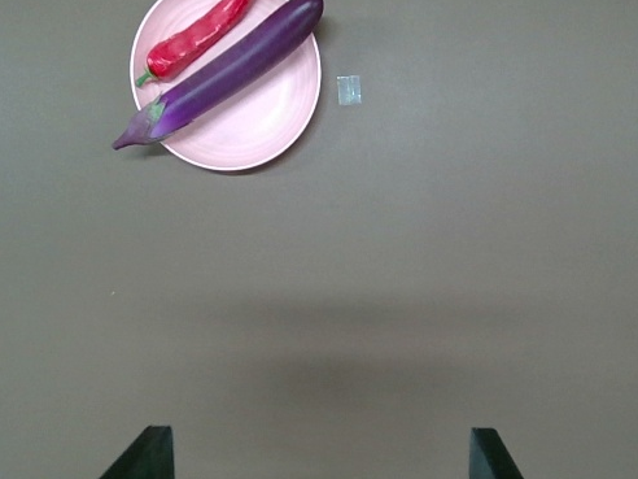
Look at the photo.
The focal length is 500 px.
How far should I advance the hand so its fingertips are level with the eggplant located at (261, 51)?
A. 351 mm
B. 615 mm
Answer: A
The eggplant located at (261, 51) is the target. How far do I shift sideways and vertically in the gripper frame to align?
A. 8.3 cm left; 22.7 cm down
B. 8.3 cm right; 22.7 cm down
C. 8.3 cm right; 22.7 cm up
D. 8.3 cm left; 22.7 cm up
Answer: D
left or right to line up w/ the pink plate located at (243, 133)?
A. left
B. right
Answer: A
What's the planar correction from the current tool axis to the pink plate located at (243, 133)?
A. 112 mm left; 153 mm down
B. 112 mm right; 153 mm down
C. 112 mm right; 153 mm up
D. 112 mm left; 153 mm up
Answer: D
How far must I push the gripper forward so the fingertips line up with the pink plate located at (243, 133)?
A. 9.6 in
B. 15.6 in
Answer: B
